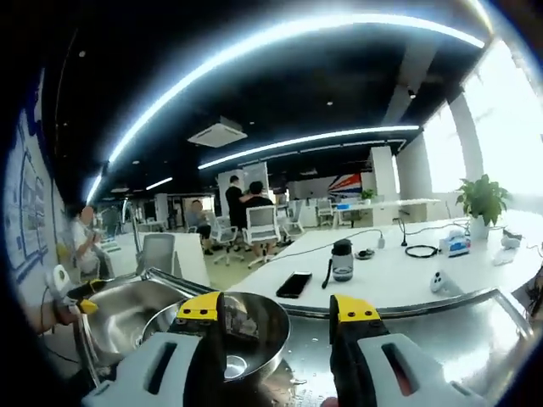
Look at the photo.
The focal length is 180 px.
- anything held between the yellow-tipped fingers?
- nothing held
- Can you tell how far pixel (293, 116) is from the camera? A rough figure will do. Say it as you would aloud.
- Three hundred six centimetres.
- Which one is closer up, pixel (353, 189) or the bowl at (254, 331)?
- The bowl at (254, 331).
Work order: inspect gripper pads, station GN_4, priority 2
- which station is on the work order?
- GN_4
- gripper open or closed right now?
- The gripper is open, with a clear gap between its two fingers.
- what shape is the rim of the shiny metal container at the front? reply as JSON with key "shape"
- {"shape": "round"}
